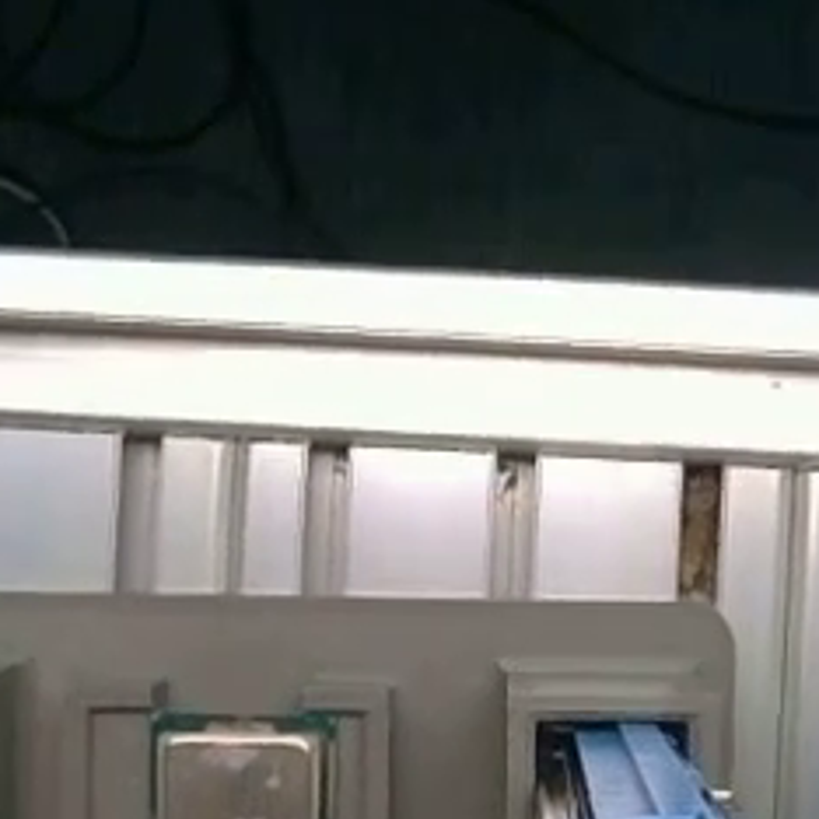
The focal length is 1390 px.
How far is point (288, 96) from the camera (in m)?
1.116
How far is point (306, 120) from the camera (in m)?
1.116
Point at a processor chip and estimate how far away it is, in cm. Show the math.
Pixel: (236, 778)
Endpoints: (157, 807), (325, 811)
Size in the image = sqrt((325 - 157)^2 + (811 - 807)^2) = 168 px
Physical size: about 3.3 cm
Depth = focal length * physical size / size in the image = 1390 * 3.3 / 168 = 27.3 cm
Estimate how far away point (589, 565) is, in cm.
29.5
